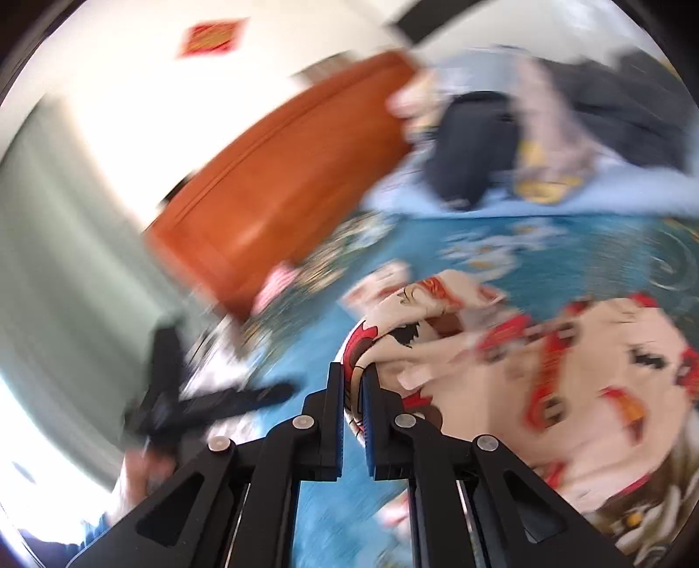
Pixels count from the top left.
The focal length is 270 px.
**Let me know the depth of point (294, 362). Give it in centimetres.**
I'd estimate 52.9 centimetres.

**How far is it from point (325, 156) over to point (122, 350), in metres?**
It comes to 1.475 metres.

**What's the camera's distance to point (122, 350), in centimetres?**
Around 109.2 centimetres.

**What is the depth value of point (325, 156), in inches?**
I'd say 39.6 inches.

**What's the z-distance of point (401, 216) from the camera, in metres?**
Depth: 0.692 metres.

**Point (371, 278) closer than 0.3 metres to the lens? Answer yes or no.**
no

